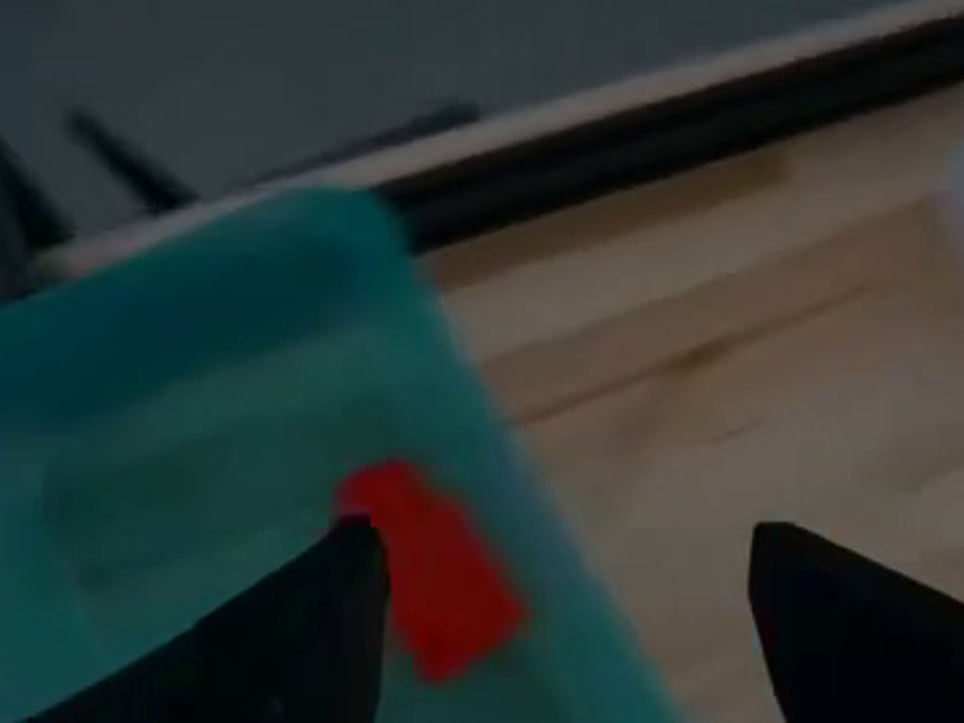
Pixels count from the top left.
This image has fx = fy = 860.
distance left right from fingers to the red block? Roughly is fine. left by 3 centimeters
Forward gap along the gripper's axis between gripper tips and the red block? Roughly is fine. roughly 10 centimeters
